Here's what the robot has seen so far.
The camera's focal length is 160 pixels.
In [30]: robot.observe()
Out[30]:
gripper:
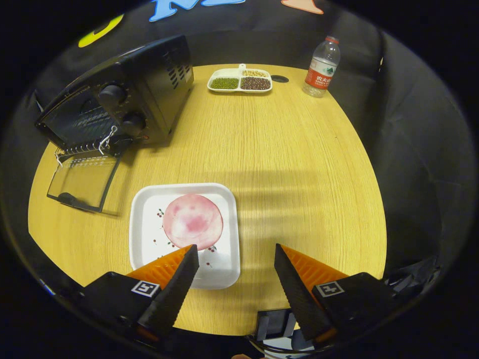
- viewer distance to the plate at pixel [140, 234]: 17.7 centimetres
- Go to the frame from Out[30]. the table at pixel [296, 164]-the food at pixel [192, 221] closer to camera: the food
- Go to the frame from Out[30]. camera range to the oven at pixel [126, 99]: 14.2 centimetres
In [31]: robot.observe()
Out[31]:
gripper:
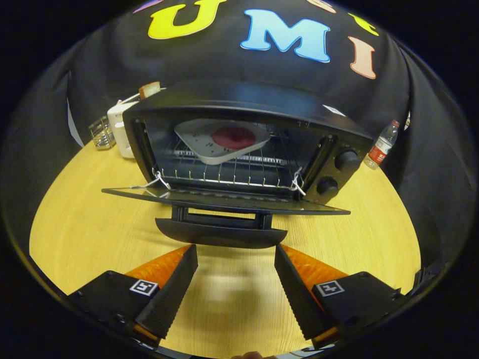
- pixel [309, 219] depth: 25.6 centimetres
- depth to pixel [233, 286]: 15.3 centimetres
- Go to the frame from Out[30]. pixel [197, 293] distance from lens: 14.5 centimetres
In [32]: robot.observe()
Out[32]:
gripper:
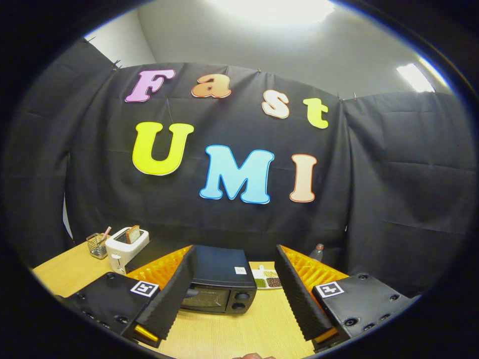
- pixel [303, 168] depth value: 87.0 centimetres
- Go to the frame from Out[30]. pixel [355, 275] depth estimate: 6.0 centimetres
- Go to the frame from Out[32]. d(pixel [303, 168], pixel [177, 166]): 69.0 centimetres
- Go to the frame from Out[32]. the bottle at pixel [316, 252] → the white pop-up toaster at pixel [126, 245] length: 70.8 centimetres
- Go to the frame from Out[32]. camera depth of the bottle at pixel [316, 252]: 53.8 centimetres
